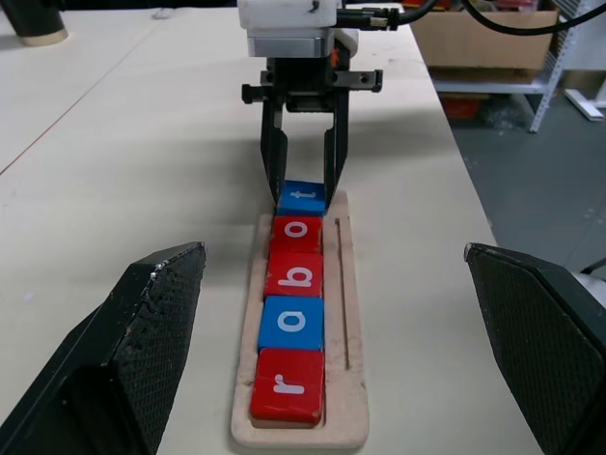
Given 470 millimetres, is the spot at [145, 196] nearer the camera than that? Yes or no? Answer: yes
How far away does the spot at [346, 295] sit from the point where this was shot (millimetres)? Number only. Answer: 212
If you measured from the camera, how much farther would the spot at [482, 213] be than the spot at [506, 374] (millimetres)? Number only. Answer: 182
What's the range from the camera to the spot at [515, 345] (millimetres)? Number only. Answer: 79
How much distance separates the camera from the spot at [77, 291] (millimetres)? Number only. Answer: 222
What is the direct line distance between the spot at [506, 374] and the spot at [482, 213] (millimetres)? Number only. Answer: 203
